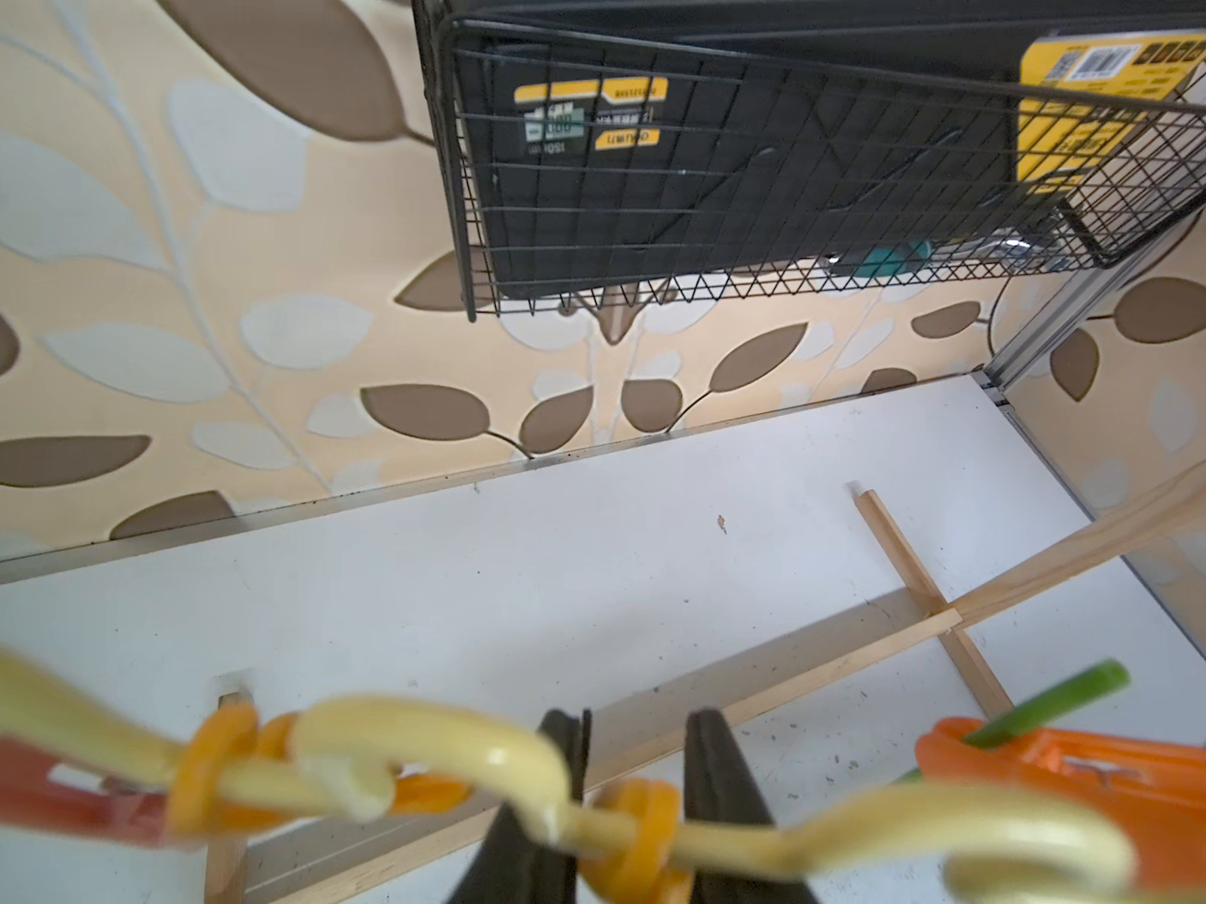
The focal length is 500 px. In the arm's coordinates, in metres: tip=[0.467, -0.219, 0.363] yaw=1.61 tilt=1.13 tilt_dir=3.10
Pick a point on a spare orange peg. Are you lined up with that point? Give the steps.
Spare orange peg: at (656, 874)
Spot straight below the gripper: (561, 830)
Offset right in the picture ≈ -0.001 m
Offset up in the picture ≈ -0.019 m
Picture right, in the arm's axes = (cos(yaw), sin(yaw)) = (cos(1.61), sin(1.61)) = (-0.039, 0.999)
Picture up, in the arm's axes = (-sin(yaw), cos(yaw)) = (-0.999, -0.039)
Move = offset right · picture right + offset up · picture up = -0.001 · (-0.039, 0.999) + (-0.019) · (-0.999, -0.039) = (0.019, 0.000) m
Target = tip + move = (0.467, -0.219) + (0.019, 0.000) = (0.486, -0.219) m
Length of the move = √(0.019² + 0.000²) = 0.019 m
Lined up (within 0.02 m)? 0.019 < 0.02, so yes
